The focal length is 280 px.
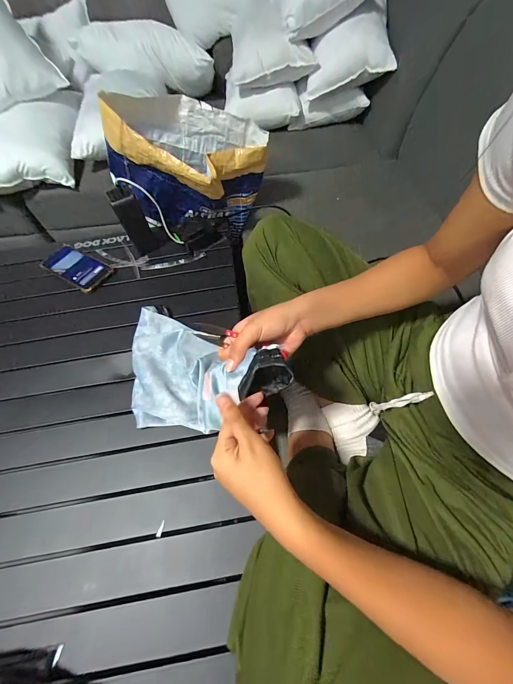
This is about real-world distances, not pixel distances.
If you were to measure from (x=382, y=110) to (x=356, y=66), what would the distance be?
175 millimetres

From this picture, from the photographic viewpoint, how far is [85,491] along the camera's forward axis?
41.1 centimetres

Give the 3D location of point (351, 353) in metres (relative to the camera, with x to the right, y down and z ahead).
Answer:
(0.162, 0.019, 0.477)

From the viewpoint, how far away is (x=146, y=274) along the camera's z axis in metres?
0.619

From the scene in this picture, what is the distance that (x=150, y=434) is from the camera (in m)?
0.449

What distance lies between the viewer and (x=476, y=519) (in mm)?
323

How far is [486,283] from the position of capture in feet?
0.834

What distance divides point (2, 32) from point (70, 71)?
0.256 m

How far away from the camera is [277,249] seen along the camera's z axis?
1.400 ft

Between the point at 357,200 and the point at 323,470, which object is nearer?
the point at 323,470

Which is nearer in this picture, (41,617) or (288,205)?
(41,617)

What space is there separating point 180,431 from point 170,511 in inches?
4.16

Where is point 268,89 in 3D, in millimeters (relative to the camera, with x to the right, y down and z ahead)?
(39, -813, 900)

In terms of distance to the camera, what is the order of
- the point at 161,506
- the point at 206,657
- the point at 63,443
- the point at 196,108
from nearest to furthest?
the point at 206,657 → the point at 161,506 → the point at 63,443 → the point at 196,108

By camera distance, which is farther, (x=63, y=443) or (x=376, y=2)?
(x=376, y=2)

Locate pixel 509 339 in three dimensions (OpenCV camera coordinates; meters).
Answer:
(0.199, -0.002, 0.218)

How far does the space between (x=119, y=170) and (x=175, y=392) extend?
0.512 meters

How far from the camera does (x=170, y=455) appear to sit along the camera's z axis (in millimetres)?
431

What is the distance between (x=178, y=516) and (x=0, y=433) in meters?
0.321

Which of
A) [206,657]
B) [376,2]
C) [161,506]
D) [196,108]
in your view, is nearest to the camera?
[206,657]

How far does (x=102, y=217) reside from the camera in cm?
100.9

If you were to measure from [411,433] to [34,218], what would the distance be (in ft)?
4.023

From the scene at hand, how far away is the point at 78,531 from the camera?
1.274 ft
